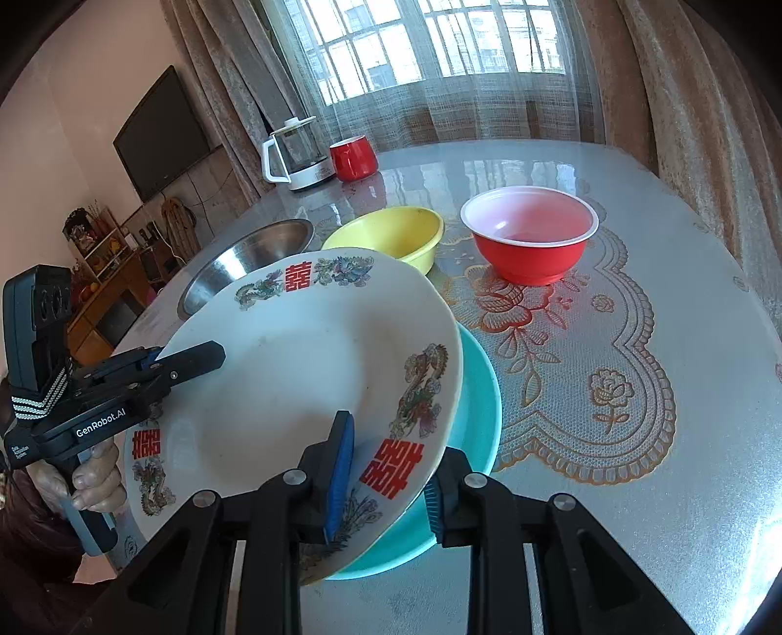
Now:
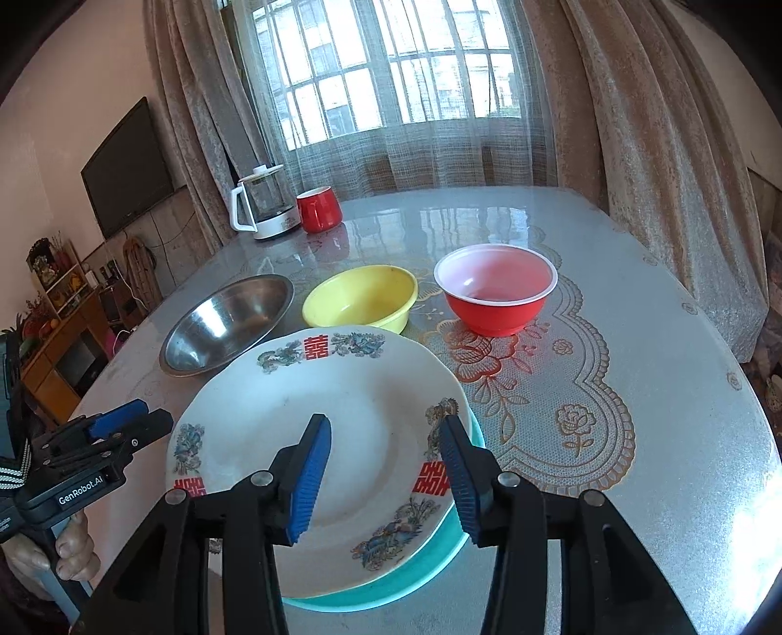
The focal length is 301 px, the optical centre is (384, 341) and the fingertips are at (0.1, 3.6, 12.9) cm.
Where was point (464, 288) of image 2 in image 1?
[495, 231]
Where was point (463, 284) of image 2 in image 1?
[495, 227]
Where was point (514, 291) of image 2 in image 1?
[549, 234]
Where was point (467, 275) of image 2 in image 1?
[500, 217]
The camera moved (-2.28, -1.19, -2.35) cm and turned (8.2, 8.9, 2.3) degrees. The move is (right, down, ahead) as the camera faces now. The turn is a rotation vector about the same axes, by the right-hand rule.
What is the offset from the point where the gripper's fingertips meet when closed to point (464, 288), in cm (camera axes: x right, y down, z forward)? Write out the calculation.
In image 1: (495, 231)
Lens distortion: too large to triangulate
Depth ≈ 30.3 cm
Right of the camera ≈ 8.3 cm
Down from the camera ≈ -5.5 cm
Offset = (right, down, depth) - fingertips = (8.3, -5.5, 30.3) - (0.1, 3.6, 12.9) = (8.2, -9.1, 17.4) cm
If I closed now, would that point be between the fingertips? no
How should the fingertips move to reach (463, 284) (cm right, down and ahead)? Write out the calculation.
In image 1: (495, 227)
Lens distortion: too large to triangulate
Depth ≈ 30.2 cm
Right of the camera ≈ 8.2 cm
Down from the camera ≈ -5.9 cm
Offset = (right, down, depth) - fingertips = (8.2, -5.9, 30.2) - (0.1, 3.6, 12.9) = (8.1, -9.5, 17.3) cm
If I closed now, would that point be between the fingertips? no
